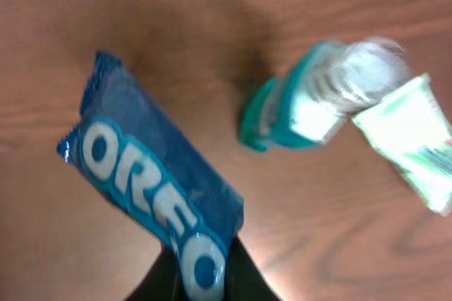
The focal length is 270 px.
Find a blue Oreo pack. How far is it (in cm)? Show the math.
Pixel: (125, 146)
Endpoints: (122, 209), (192, 147)
Size in the image = √((192 − 122)² + (209 − 147)²) = 94 px
Real size ≈ 2.7 cm
Distance from the camera = focal length × real size / size in the image = 270 × 2.7 / 94 = 7.8 cm
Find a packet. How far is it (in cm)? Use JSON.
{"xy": [408, 130], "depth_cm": 28.7}
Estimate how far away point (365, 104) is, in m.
0.13
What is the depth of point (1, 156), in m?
0.27
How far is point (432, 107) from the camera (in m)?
0.29
